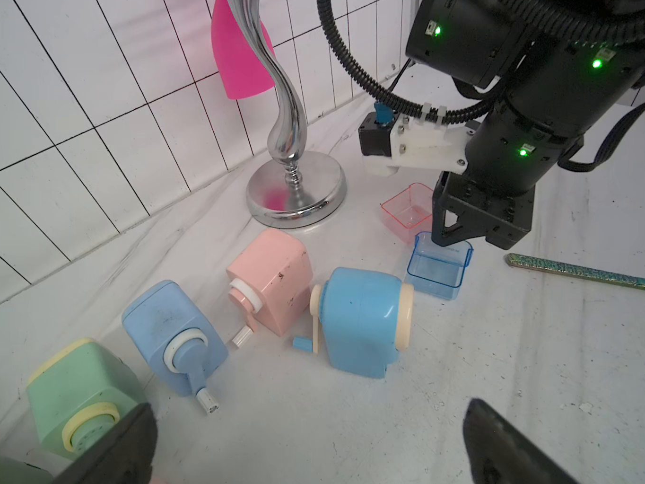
depth to the blue pencil sharpener:
9.0 in
the blue pencil sharpener grip opening:
3.0 in
